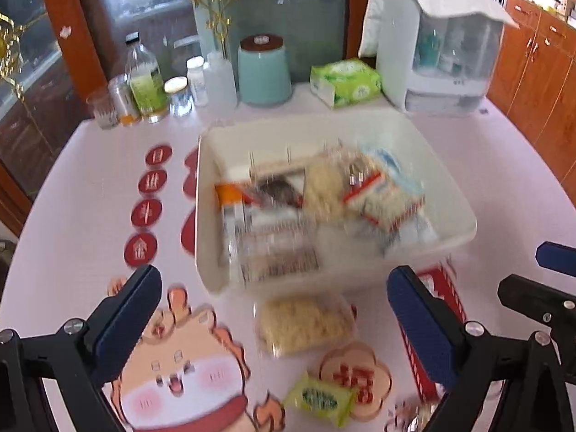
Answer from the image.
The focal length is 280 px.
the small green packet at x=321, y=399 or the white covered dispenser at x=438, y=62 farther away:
white covered dispenser
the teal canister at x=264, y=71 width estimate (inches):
4.1
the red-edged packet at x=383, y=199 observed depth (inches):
12.3
